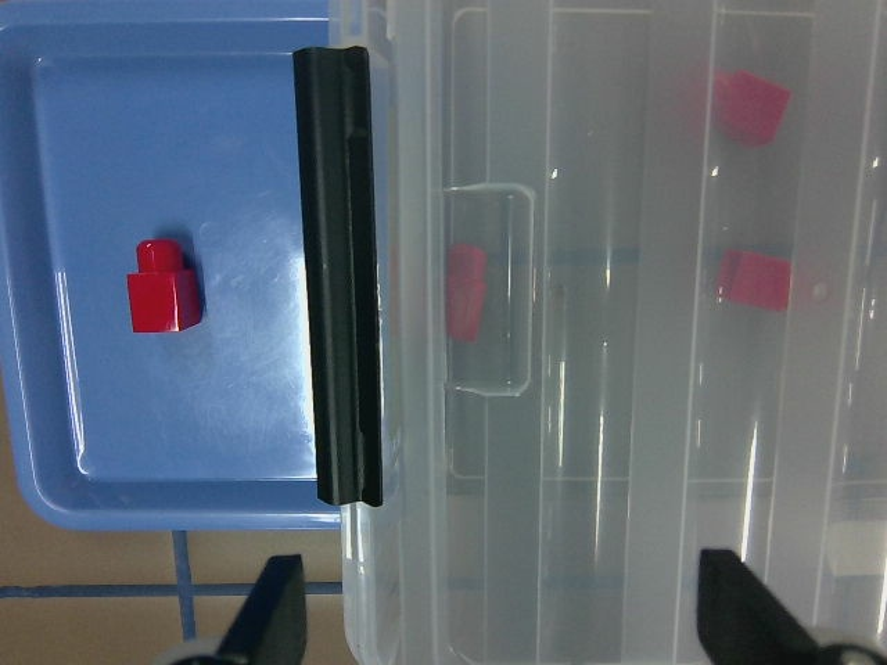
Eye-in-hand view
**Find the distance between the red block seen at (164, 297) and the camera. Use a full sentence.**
From the lens, the red block seen at (164, 297) is about 396 mm away.

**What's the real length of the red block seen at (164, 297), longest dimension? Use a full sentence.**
End to end, the red block seen at (164, 297) spans about 58 mm.

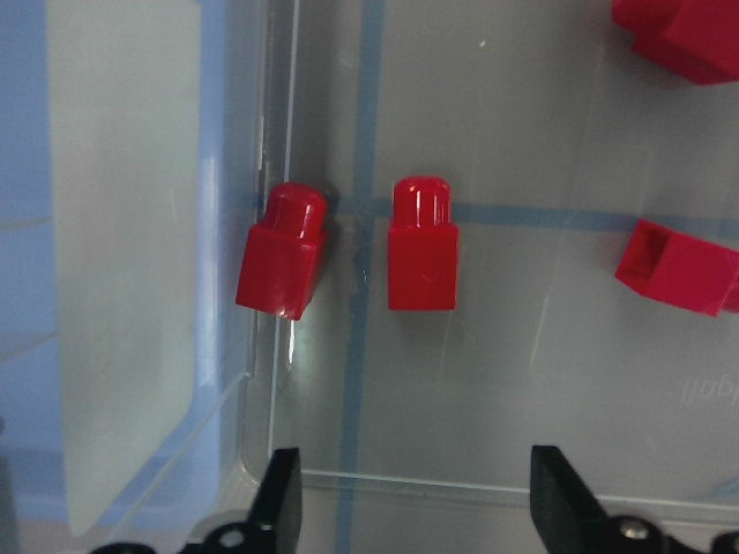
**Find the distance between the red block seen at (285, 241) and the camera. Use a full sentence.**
From the lens, the red block seen at (285, 241) is about 234 mm away.

